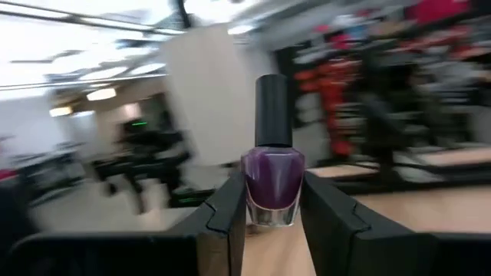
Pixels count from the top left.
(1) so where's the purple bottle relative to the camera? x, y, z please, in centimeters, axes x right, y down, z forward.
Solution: (1.0, 0.9, 9.3)
